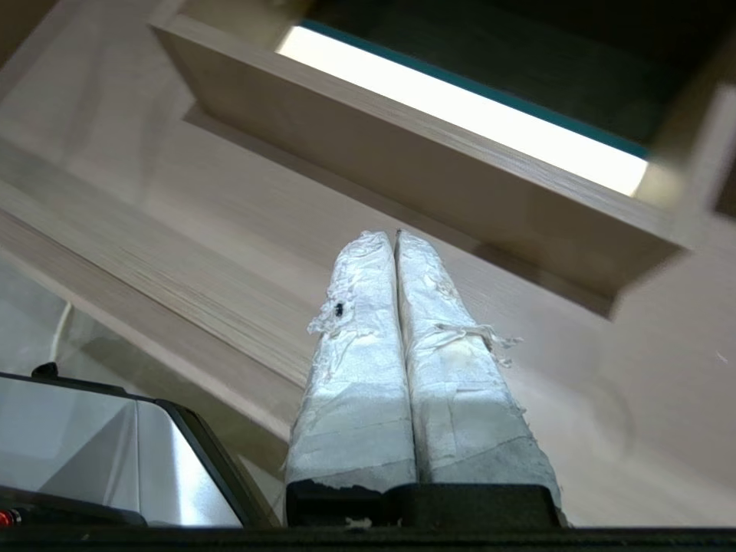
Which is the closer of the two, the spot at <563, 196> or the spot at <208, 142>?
spot at <563, 196>
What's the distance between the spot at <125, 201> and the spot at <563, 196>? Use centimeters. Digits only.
38.8
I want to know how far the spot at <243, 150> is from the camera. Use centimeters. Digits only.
47.6
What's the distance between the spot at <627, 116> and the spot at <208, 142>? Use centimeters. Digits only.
40.9
